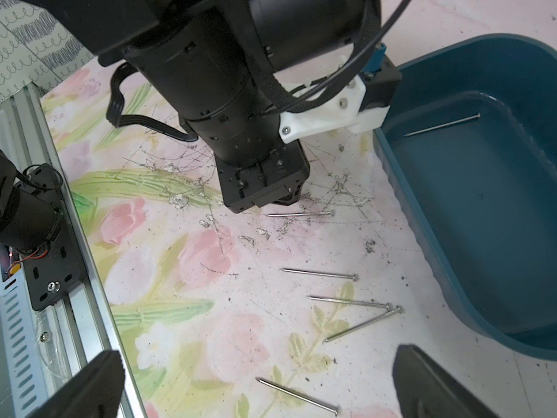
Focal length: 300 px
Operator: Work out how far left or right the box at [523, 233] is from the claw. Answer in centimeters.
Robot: Right 24.2 cm
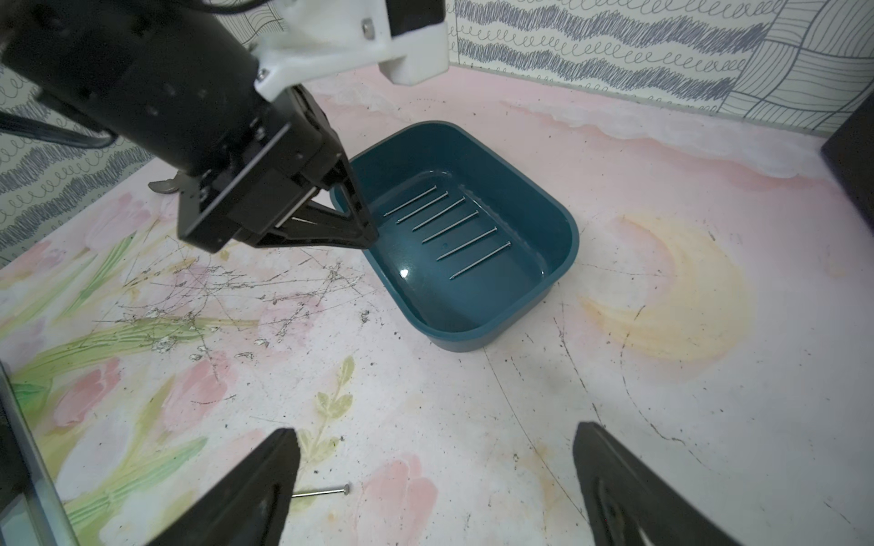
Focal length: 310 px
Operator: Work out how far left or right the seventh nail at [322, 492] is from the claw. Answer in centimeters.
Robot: Left 8.8 cm
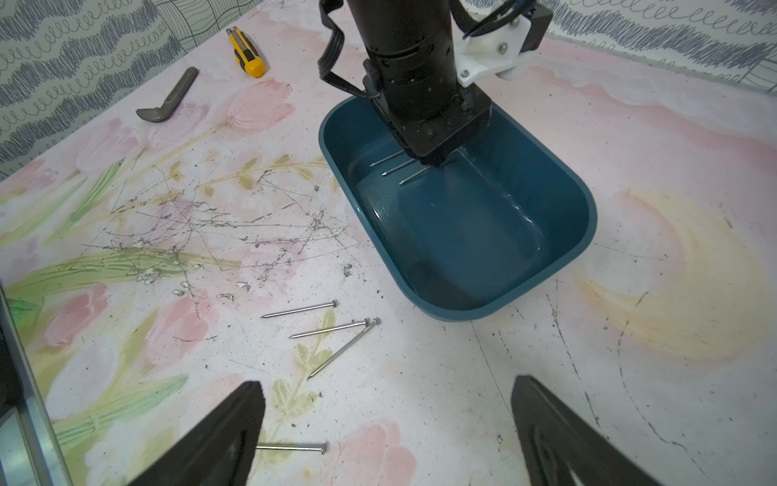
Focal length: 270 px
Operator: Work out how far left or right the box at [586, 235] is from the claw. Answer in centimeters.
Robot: Right 14.4 cm
